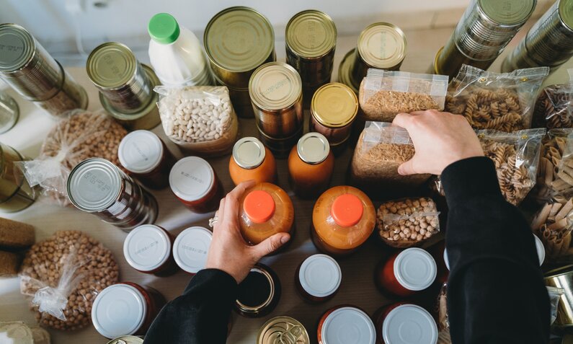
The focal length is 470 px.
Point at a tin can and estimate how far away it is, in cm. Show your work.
Location: (110, 195)
Edges: (70, 172), (155, 219)
Size in pixels = sqrt((155 - 70)^2 + (219 - 172)^2) = 97 px
True size: about 13.2 cm
Depth = focal length * true size / size in pixels = 470 * 13.2 / 97 = 64.0 cm
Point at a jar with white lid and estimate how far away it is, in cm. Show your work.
Location: (125, 309)
Edges: (91, 319), (164, 298)
Size in pixels = sqrt((164 - 91)^2 + (319 - 298)^2) = 76 px
True size: about 10.1 cm
Depth = focal length * true size / size in pixels = 470 * 10.1 / 76 = 62.5 cm
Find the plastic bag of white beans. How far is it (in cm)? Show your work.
Location: (199, 118)
Edges: (153, 89), (234, 141)
Size in pixels = sqrt((234 - 153)^2 + (141 - 89)^2) = 96 px
True size: about 13.8 cm
Depth = focal length * true size / size in pixels = 470 * 13.8 / 96 = 67.6 cm
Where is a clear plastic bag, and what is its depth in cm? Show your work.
Location: (72, 150)
Edges: (30, 184), (111, 118)
Size in pixels = sqrt((111 - 30)^2 + (184 - 118)^2) = 104 px
True size: about 16.2 cm
Depth = focal length * true size / size in pixels = 470 * 16.2 / 104 = 73.2 cm
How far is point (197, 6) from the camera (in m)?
0.813
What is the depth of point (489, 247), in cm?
47.4
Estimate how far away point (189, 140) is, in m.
0.684
